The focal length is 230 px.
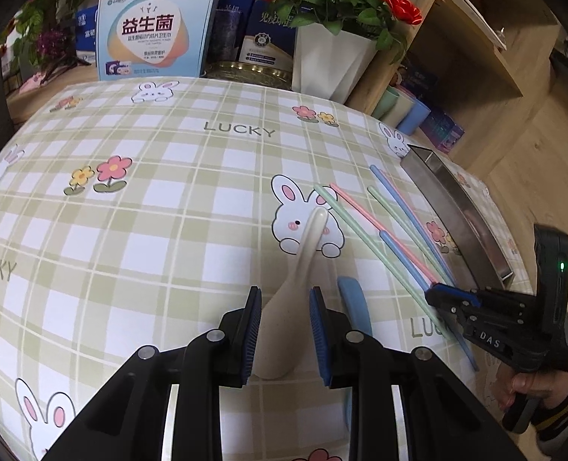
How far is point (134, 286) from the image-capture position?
13.7cm

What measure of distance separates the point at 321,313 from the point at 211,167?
185mm

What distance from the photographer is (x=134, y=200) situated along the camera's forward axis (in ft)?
0.575

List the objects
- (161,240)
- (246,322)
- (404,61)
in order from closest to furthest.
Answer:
1. (246,322)
2. (161,240)
3. (404,61)

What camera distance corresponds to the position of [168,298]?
14.2 centimetres

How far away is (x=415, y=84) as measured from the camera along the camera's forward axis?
1.903ft

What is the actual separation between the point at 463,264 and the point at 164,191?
0.396 metres

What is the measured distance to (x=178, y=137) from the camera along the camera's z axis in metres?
0.237

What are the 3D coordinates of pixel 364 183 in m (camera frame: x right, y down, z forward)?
(0.105, -0.062, 0.286)

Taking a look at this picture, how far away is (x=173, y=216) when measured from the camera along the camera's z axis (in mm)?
179

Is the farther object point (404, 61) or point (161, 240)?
point (404, 61)

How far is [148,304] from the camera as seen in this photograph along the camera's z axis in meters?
0.135

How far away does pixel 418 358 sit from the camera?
0.199 ft

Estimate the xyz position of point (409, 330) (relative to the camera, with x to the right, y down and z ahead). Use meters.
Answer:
(0.118, 0.094, 0.181)

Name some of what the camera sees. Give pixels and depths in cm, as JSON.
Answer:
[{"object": "beige spoon", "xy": [291, 295], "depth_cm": 16.6}, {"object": "rabbit-print tablecloth", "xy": [135, 216], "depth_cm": 16.7}, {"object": "blue spoon", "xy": [355, 307], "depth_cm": 17.0}]

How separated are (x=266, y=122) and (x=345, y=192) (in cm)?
15.0

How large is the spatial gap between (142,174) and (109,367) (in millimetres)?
175
